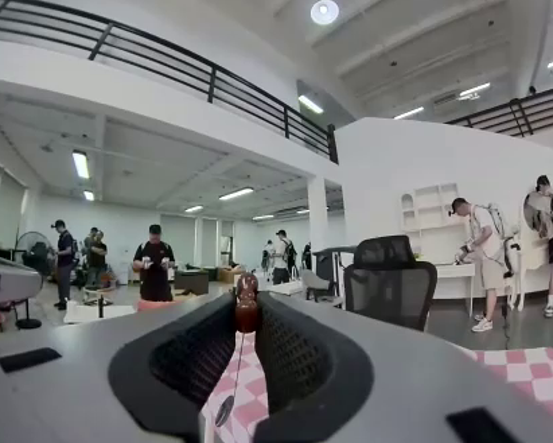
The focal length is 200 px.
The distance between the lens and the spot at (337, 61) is 5.04 m.
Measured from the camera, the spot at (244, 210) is 7.62 m away.
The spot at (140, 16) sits 1.66 m from the camera.
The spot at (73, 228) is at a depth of 4.71 m.
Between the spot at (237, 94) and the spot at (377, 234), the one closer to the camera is the spot at (237, 94).
